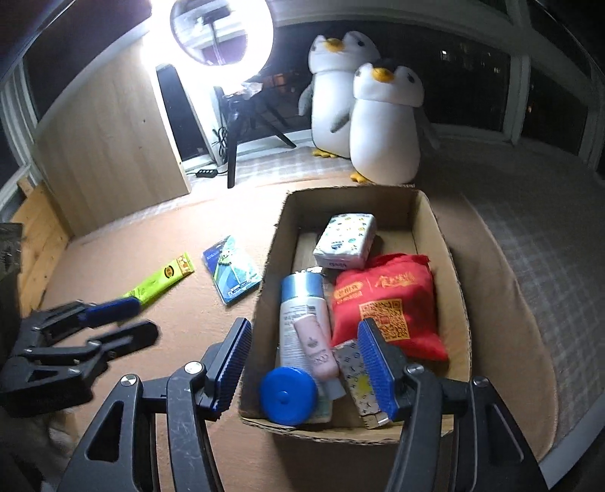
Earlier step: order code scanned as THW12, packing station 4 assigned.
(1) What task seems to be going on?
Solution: Packing items into a box
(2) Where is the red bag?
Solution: The red bag is in the open box.
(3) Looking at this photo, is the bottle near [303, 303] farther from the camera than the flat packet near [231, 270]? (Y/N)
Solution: N
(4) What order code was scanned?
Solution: THW12
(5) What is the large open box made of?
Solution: Brown cardboard
